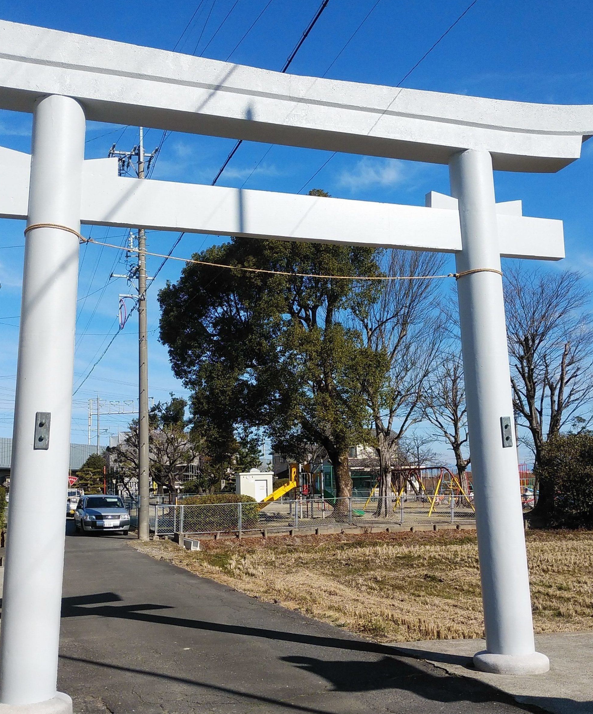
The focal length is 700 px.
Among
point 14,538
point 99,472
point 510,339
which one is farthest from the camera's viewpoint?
point 99,472

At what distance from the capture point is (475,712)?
485cm

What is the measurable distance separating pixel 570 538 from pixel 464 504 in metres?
8.83

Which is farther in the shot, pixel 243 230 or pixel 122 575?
pixel 122 575

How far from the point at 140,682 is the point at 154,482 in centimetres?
3648

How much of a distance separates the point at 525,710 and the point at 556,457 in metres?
23.8

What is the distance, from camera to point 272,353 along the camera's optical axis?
25.2 meters

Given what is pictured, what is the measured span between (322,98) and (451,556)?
13775 millimetres

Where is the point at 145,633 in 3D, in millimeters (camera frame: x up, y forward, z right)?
(-3064, 7740, -1670)

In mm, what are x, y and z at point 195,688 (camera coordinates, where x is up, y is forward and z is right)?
(-2627, 5519, -800)

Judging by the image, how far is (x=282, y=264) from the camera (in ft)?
85.2

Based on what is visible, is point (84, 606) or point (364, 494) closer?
point (84, 606)

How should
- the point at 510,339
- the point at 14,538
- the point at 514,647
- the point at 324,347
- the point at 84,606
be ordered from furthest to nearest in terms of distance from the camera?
the point at 510,339, the point at 324,347, the point at 84,606, the point at 514,647, the point at 14,538

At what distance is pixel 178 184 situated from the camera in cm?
606

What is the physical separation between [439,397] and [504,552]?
33.5 m

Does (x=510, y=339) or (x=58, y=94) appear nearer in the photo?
(x=58, y=94)

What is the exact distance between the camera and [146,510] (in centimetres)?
2220

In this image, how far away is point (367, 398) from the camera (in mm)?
26162

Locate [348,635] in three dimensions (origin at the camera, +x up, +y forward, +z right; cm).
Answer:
(-302, 758, 57)

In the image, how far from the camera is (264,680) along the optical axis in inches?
225

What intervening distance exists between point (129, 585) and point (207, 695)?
7.37 meters

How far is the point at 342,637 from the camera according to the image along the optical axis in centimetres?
741

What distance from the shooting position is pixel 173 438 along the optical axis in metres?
38.1
